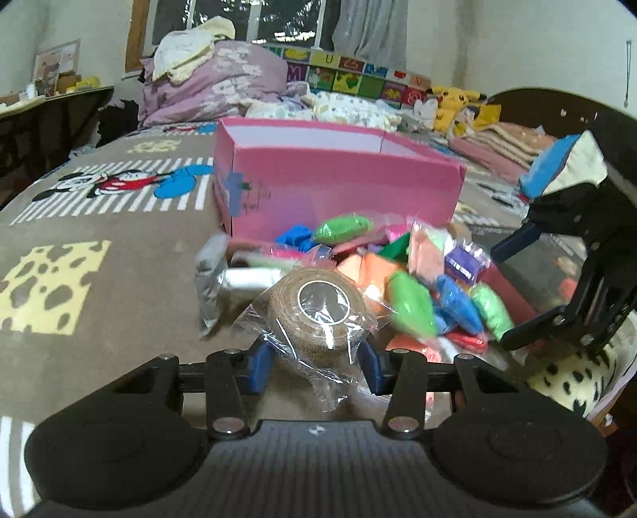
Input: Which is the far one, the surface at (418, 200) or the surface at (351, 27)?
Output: surface at (351, 27)
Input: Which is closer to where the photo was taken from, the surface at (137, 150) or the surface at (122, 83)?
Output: surface at (137, 150)
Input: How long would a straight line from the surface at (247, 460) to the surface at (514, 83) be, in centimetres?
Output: 213.8
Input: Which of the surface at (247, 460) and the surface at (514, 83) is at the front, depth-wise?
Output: surface at (247, 460)
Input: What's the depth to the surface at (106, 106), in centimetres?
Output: 111.7
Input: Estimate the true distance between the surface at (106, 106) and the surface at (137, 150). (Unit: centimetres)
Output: 98.7
